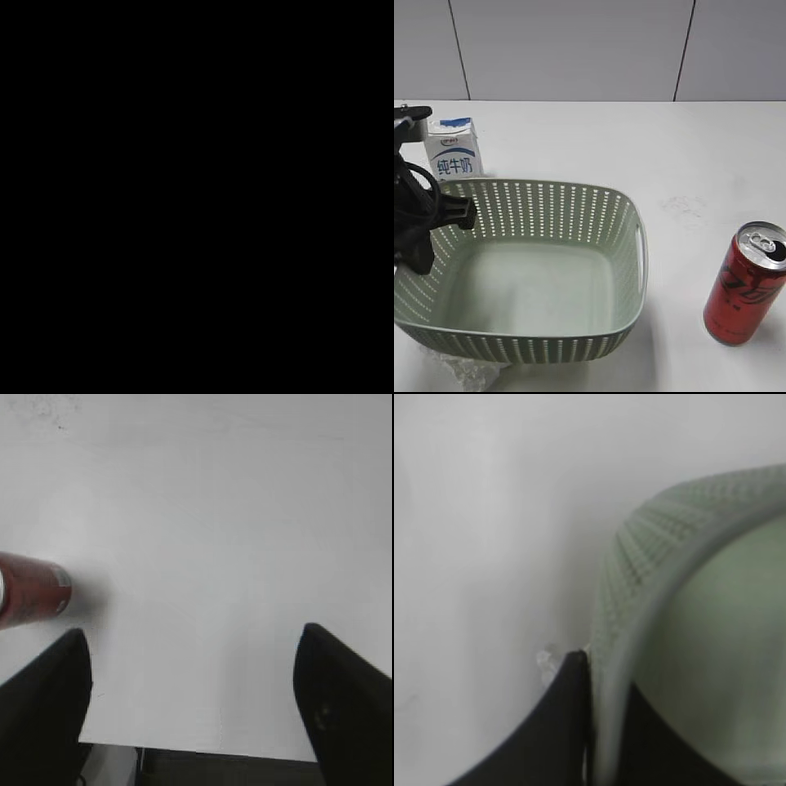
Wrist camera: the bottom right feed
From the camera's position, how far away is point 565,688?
9.5 cm

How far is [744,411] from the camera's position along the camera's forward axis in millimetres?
191

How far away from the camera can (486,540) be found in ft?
0.64

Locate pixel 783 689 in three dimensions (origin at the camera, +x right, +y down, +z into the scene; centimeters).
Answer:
(7.3, 3.8, 15.6)

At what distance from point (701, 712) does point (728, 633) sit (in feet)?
0.10

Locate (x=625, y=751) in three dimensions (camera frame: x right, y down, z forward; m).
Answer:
(0.006, 0.028, 0.072)

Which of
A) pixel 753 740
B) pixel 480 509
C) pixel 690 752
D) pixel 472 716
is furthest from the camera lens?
pixel 472 716

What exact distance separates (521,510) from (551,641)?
70 mm

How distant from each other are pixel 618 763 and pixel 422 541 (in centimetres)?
16.0

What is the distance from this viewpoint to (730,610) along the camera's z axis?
14.7 cm

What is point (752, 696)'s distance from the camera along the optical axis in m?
0.15

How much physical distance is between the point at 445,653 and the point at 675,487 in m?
0.14

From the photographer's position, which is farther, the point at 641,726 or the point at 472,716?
the point at 472,716

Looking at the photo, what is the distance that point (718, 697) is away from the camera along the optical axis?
0.15 meters

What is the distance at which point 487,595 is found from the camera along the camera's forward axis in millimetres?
204

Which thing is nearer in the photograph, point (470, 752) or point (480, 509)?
point (480, 509)

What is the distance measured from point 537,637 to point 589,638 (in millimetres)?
28

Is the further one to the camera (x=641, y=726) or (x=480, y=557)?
(x=480, y=557)

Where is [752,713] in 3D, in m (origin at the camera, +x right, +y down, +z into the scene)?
(0.062, 0.047, 0.157)

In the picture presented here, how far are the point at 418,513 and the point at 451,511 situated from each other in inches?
0.60

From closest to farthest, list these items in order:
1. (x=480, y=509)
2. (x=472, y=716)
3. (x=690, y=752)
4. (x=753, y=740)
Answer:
(x=690, y=752) < (x=753, y=740) < (x=480, y=509) < (x=472, y=716)

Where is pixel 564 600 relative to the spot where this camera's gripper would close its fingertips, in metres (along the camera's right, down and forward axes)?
(-0.013, -0.022, 0.086)

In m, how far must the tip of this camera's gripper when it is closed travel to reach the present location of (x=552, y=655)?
0.10

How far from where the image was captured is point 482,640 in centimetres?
21.0

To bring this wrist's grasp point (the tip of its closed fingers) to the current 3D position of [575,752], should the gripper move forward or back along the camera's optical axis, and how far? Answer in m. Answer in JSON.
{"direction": "back", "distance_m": 0.046}

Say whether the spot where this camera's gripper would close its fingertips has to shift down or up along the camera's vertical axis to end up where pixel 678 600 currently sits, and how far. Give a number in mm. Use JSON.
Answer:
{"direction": "up", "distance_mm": 24}

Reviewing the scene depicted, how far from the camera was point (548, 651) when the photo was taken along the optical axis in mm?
214
